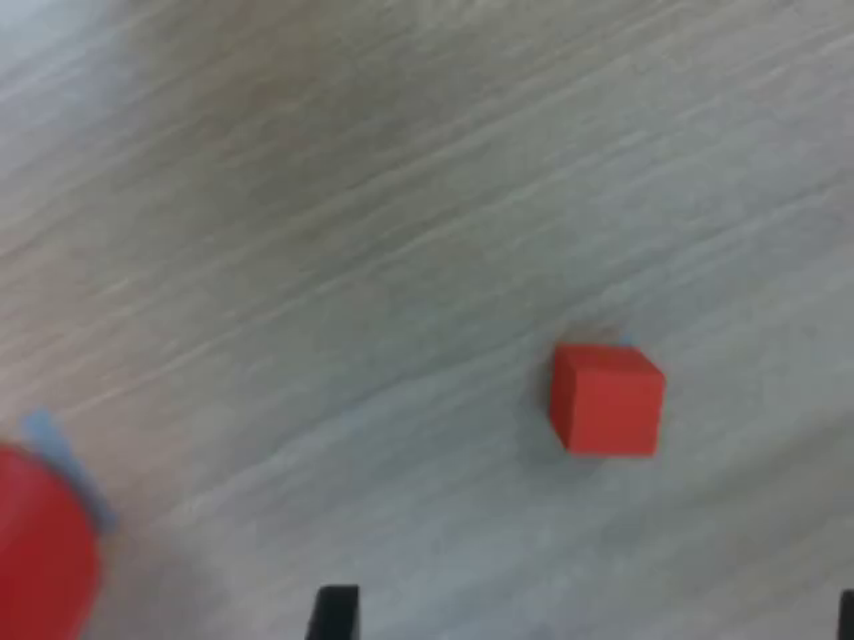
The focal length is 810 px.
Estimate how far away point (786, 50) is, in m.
0.234
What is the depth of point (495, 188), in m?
0.238
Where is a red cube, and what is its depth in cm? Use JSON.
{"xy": [606, 387], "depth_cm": 23.1}
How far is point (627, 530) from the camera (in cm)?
27.2
